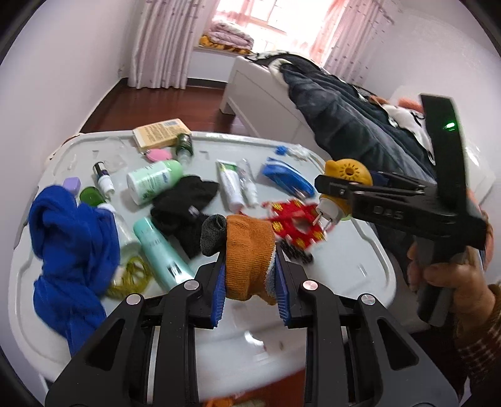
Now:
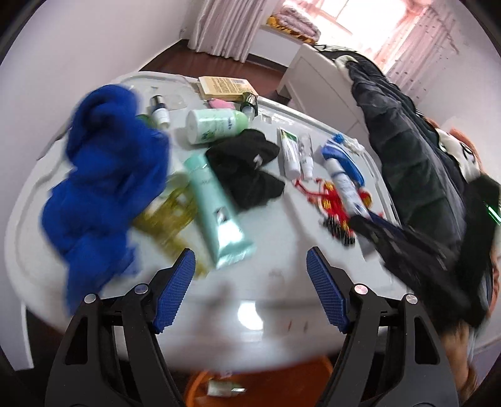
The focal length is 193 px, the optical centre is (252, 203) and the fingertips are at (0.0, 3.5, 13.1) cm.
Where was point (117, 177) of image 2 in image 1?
[80, 265]
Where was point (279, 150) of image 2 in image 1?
[218, 186]
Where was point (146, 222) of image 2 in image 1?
[116, 290]
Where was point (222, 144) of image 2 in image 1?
[160, 201]
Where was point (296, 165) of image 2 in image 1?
[238, 196]
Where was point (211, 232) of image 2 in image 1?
[170, 286]
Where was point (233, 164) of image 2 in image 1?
[173, 219]
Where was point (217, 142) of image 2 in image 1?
[159, 198]
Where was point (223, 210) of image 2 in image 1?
[175, 264]
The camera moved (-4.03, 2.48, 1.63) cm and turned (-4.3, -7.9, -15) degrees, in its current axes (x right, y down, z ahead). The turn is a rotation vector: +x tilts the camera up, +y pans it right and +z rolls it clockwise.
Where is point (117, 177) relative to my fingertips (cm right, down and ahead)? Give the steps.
Match in image 1: (80, 265)
Lens distortion: too large to triangulate
Depth: about 11.3 cm
Right of the camera: about -9.6 cm
Down from the camera: about -1.9 cm
From the fingertips = (right, down, depth) - fingertips = (-9.6, -1.9, 11.3) - (0.0, 3.5, 13.1) = (-9.6, -5.4, -1.8) cm
Between the fingers? no
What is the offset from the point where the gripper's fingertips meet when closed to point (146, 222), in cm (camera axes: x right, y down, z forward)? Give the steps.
Match in image 1: (116, 290)
Lens distortion: too large to triangulate
Depth: about 15.3 cm
Right of the camera: about -9.4 cm
Down from the camera: about 1.7 cm
From the fingertips = (right, down, depth) - fingertips = (-9.4, 1.7, 15.3) - (0.0, 3.5, 13.1) = (-9.4, -1.8, 2.2) cm
Between the fingers? no
